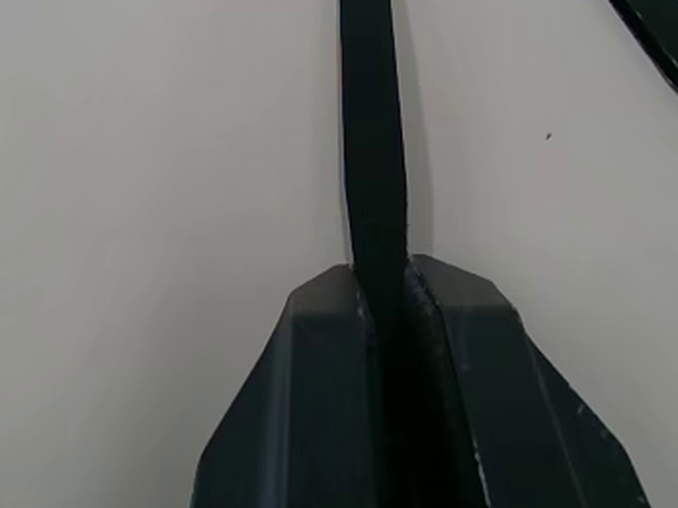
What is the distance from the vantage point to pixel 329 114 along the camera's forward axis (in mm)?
114

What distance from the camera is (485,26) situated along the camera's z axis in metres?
0.123

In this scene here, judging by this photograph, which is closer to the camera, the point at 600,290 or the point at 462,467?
the point at 462,467

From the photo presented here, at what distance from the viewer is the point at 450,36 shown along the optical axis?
122 millimetres

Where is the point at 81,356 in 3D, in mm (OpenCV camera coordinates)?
(-33, 13, 97)

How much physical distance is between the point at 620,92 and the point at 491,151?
2.3 centimetres

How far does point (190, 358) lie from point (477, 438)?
0.143ft

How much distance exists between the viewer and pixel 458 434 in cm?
6.7

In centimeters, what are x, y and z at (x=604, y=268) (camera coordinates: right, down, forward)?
(3.4, 0.2, 10.2)

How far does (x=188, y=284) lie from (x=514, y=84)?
5.7 centimetres

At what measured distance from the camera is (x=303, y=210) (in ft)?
0.347

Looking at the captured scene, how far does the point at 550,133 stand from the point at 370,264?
0.036 m

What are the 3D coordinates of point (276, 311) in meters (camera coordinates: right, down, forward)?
(-0.008, 0.007, 0.099)

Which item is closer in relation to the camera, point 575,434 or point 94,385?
point 575,434

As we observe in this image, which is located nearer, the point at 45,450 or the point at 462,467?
the point at 462,467

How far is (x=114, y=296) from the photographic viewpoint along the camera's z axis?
3.97 inches

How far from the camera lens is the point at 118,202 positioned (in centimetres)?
10.8

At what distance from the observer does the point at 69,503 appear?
0.292 ft

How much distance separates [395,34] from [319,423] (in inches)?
3.06

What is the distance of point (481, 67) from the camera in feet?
0.390
